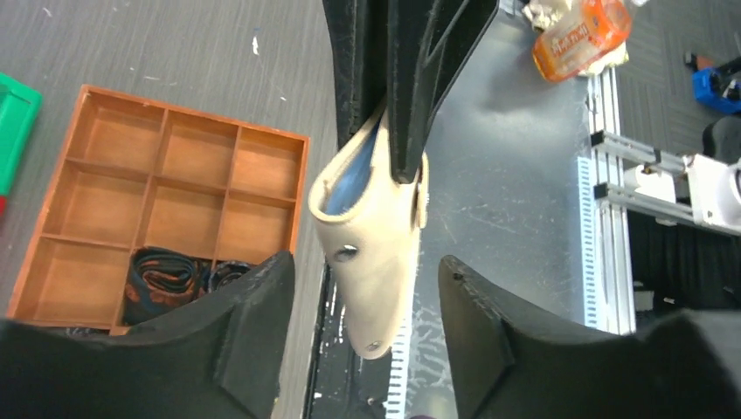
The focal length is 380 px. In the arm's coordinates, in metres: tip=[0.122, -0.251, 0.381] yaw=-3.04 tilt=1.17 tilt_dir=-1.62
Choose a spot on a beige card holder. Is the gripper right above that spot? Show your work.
Beige card holder: at (369, 237)
Going straight down, the gripper lands at: (364, 257)
Error right in the picture ≈ -0.011 m
Error up in the picture ≈ -0.001 m
Picture right, in the arm's axes = (cos(yaw), sin(yaw)) = (cos(-3.04), sin(-3.04)) = (-0.995, -0.101)
Picture up, in the arm's axes = (-sin(yaw), cos(yaw)) = (0.101, -0.995)
Move = error right × picture right + error up × picture up = -0.011 × (-0.995, -0.101) + (-0.001) × (0.101, -0.995) = (0.011, 0.002) m
Goal = tip + move = (0.122, -0.251) + (0.011, 0.002) = (0.133, -0.249) m
Length of the move = √(0.011² + 0.002²) = 0.011 m
Lined up (within 0.02 m)? 0.011 < 0.02, so yes
